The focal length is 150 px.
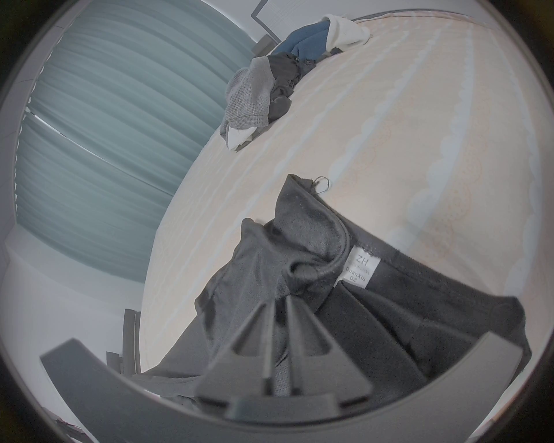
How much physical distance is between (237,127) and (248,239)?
24.1 cm

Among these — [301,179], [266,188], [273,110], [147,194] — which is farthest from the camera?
[147,194]

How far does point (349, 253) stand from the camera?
0.09 meters

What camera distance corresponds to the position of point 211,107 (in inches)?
42.49

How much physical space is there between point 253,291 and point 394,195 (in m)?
0.13

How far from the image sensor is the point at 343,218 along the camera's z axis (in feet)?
0.33

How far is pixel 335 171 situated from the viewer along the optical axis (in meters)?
0.12

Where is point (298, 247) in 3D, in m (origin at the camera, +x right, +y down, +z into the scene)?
(0.016, 0.019, 0.109)

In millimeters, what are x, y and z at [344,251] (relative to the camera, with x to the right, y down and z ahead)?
(42, 18, 88)

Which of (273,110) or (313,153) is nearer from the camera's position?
(313,153)

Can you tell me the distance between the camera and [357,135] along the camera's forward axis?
120 millimetres

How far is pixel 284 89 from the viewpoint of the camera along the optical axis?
0.26m

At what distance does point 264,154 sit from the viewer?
0.740 ft

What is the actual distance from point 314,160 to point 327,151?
1.7cm

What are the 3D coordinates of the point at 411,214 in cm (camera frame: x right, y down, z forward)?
(8.3, -0.4, 7.2)

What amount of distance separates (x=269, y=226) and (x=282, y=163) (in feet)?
0.29

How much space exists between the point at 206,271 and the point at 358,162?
23.7 cm

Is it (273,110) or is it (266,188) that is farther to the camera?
(273,110)

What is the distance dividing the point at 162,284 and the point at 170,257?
9.4 centimetres

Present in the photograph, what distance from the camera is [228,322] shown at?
121 millimetres

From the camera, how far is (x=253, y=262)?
127mm

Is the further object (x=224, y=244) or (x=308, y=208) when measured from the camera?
(x=224, y=244)

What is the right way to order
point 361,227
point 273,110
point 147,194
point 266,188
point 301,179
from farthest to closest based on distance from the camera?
1. point 147,194
2. point 273,110
3. point 266,188
4. point 301,179
5. point 361,227
